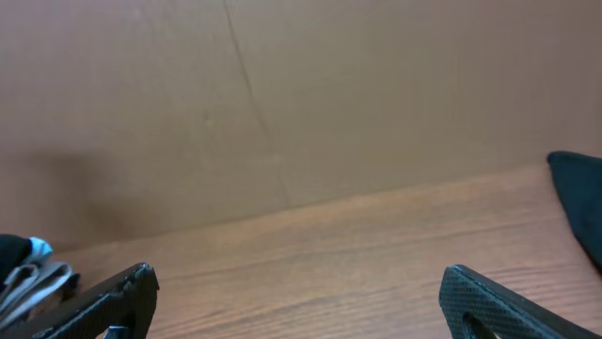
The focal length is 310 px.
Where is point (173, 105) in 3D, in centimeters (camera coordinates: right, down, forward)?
(-23.5, -11.7, 57.3)

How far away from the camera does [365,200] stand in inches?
24.89

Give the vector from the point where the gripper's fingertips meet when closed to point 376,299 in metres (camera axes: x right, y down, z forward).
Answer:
(0.106, 0.143, 0.317)

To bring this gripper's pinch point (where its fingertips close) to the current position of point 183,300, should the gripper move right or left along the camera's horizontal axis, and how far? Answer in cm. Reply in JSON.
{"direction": "left", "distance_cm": 19.0}

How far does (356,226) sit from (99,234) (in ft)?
2.024

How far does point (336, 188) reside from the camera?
652 mm

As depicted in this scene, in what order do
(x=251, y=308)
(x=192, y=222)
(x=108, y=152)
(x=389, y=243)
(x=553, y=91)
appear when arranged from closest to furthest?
(x=251, y=308) → (x=389, y=243) → (x=553, y=91) → (x=108, y=152) → (x=192, y=222)

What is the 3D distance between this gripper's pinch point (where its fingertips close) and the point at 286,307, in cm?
38.4

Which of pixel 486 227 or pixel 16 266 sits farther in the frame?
pixel 16 266

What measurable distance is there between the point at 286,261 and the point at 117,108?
0.429 m

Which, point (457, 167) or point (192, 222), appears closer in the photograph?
point (457, 167)

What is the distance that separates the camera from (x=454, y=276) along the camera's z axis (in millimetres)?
88

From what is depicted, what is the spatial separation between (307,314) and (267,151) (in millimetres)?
315

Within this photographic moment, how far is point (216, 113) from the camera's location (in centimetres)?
57.9

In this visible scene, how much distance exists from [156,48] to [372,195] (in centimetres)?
49.6

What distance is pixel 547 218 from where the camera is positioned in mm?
461

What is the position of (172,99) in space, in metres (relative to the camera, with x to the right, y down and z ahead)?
(-0.235, -0.128, 0.567)

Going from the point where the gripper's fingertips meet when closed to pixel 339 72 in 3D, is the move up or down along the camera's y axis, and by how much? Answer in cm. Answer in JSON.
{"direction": "up", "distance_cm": 20.3}

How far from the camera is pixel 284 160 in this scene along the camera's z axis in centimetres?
62.3

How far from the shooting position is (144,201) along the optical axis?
2.241 ft

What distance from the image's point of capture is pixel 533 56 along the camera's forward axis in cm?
51.3

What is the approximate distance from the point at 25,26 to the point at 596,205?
3.074ft

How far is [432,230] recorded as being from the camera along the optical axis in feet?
1.656

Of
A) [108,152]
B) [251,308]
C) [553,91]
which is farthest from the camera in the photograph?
[108,152]

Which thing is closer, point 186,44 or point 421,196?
point 186,44

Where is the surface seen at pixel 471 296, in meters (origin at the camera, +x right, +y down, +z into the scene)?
(0.045, 0.033, 0.079)

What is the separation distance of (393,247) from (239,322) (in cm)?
26.3
